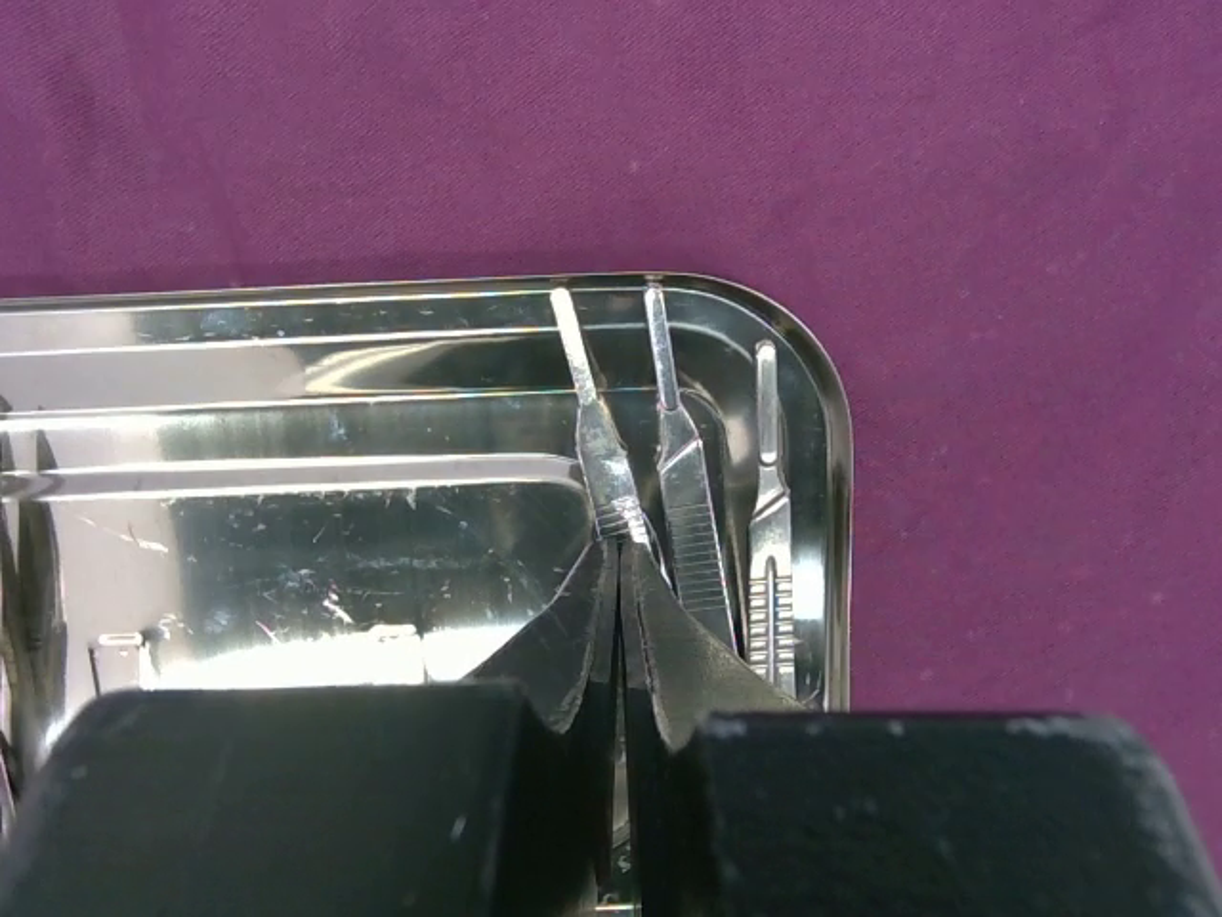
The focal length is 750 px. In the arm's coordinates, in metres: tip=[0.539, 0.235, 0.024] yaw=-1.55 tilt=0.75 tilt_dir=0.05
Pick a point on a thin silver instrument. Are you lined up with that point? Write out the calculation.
Thin silver instrument: at (680, 449)
Where the gripper would land if lowered straight down: (620, 556)
Error right in the picture ~ 0.011 m
Error up in the picture ~ 0.022 m
Picture right, in the arm's axes = (cos(yaw), sin(yaw)) = (cos(-1.55), sin(-1.55)) = (0.021, -1.000)
Picture up, in the arm's axes = (-sin(yaw), cos(yaw)) = (1.000, 0.021)
Move = error right * picture right + error up * picture up = 0.011 * (0.021, -1.000) + 0.022 * (1.000, 0.021) = (0.022, -0.011) m
New position = tip + move = (0.539, 0.235) + (0.022, -0.011) = (0.561, 0.224) m
Distance to move = sqrt(0.022**2 + (-0.011)**2) = 0.025 m
Lined up (within 0.02 m)? 0.025 >= 0.02, so no
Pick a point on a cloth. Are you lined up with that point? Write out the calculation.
Cloth: at (974, 186)
Where the gripper would land if lowered straight down: (620, 556)
Error right in the picture ~ 0.067 m
Error up in the picture ~ 0.072 m
Picture right, in the arm's axes = (cos(yaw), sin(yaw)) = (cos(-1.55), sin(-1.55)) = (0.021, -1.000)
Picture up, in the arm's axes = (-sin(yaw), cos(yaw)) = (1.000, 0.021)
Move = error right * picture right + error up * picture up = 0.067 * (0.021, -1.000) + 0.072 * (1.000, 0.021) = (0.073, -0.065) m
New position = tip + move = (0.539, 0.235) + (0.073, -0.065) = (0.612, 0.170) m
Distance to move = sqrt(0.073**2 + (-0.065)**2) = 0.098 m
Lined up (within 0.02 m)? 0.098 >= 0.02, so no
